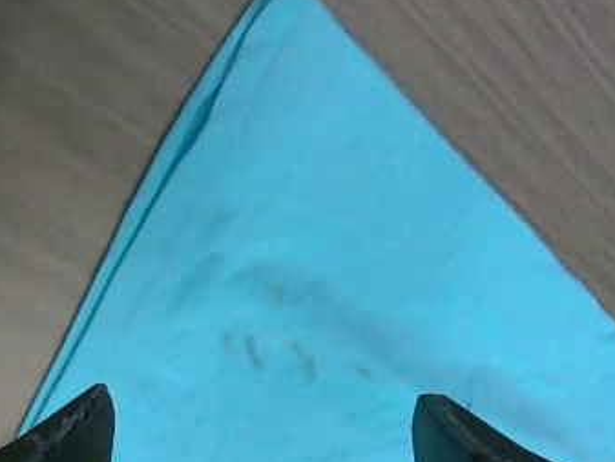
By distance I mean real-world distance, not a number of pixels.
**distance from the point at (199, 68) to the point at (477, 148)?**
11.8 cm

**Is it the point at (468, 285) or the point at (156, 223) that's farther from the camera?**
the point at (468, 285)

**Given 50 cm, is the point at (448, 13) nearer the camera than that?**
yes

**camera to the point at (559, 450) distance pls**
35.8 cm

